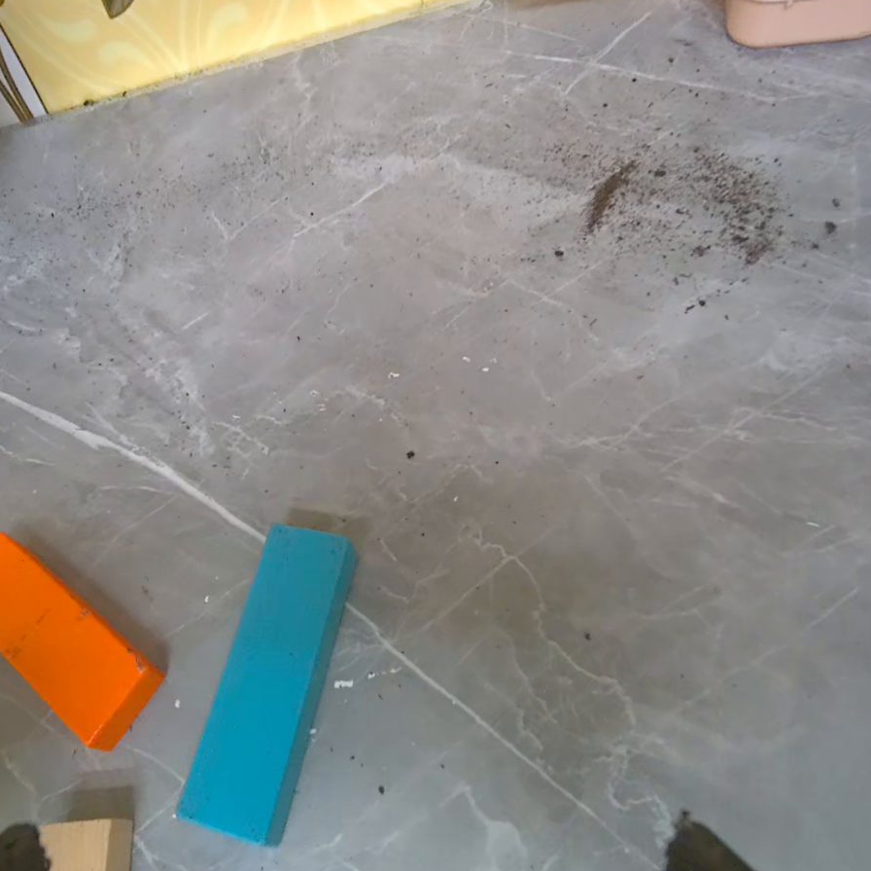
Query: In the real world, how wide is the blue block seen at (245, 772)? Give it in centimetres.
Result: 3.1 cm
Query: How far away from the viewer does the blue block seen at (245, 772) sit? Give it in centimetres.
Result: 19.4 cm
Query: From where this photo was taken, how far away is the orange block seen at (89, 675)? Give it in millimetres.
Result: 221 mm
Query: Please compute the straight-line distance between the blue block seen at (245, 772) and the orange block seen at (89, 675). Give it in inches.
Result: 2.6 in
